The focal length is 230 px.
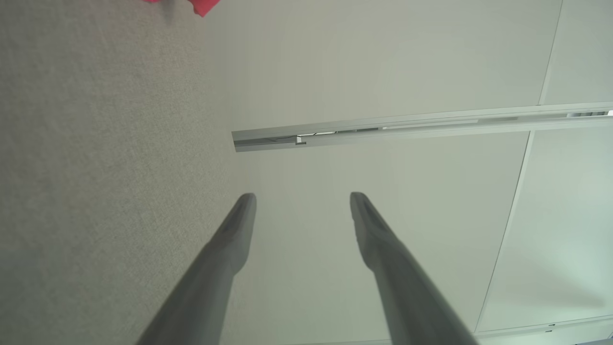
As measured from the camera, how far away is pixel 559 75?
67.2cm

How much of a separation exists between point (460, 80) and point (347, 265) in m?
0.75

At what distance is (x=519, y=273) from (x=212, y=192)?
52.87 inches

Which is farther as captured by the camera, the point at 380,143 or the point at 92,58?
the point at 380,143

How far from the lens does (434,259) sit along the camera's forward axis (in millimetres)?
959

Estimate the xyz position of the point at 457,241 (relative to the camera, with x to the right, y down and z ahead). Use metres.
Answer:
(0.602, 0.236, 0.927)

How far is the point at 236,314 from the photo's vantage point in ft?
1.12

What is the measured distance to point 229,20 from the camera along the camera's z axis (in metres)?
0.62

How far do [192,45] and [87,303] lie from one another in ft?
0.97

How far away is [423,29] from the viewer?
63.2 cm

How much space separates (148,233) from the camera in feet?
0.60

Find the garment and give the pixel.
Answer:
[204, 5]

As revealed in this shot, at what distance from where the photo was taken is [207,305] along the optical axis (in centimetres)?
6.1

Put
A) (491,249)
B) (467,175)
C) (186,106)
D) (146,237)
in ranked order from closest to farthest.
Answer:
(146,237)
(186,106)
(467,175)
(491,249)

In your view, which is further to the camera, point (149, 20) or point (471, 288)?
point (471, 288)

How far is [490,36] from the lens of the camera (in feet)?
2.09

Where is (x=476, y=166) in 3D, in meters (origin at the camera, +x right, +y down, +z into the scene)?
(0.592, -0.058, 0.805)

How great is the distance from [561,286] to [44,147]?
1728 millimetres
